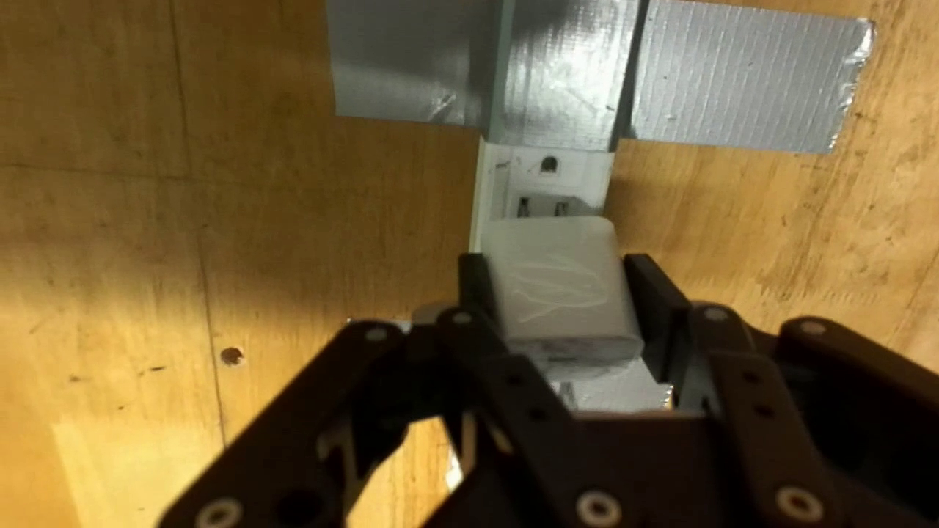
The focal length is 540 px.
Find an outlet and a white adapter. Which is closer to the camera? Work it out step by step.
Outlet: at (546, 184), depth ≈ 18.0 cm
White adapter: at (550, 273), depth ≈ 15.9 cm
Compare the depths: 15.9 < 18.0
Answer: white adapter
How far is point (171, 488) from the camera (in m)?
0.268
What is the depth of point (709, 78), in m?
0.194
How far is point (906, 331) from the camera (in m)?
0.248
